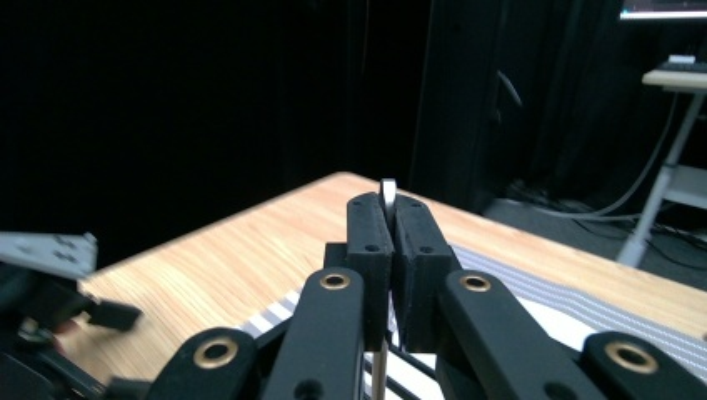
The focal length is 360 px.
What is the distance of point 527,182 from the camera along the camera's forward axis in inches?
80.93

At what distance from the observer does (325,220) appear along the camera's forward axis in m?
0.528

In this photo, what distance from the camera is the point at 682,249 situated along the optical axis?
1.540 meters

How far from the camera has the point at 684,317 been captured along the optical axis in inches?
13.81

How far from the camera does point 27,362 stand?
0.716ft

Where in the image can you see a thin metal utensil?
(387, 189)

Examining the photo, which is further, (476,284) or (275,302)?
(275,302)

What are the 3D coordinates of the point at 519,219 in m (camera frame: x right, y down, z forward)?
(0.826, 0.097, 1.793)

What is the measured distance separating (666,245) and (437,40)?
133.3cm

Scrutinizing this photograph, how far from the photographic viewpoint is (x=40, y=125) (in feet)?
2.882

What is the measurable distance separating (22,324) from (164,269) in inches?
7.55

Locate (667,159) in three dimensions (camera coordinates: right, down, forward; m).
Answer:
(1.205, -0.155, 1.376)

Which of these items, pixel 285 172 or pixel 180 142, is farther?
pixel 285 172

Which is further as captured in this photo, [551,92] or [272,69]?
[551,92]

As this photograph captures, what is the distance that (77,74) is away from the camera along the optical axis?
0.896m

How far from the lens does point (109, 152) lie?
1.008 metres

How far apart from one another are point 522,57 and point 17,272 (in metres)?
1.762

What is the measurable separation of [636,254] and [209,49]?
1769mm
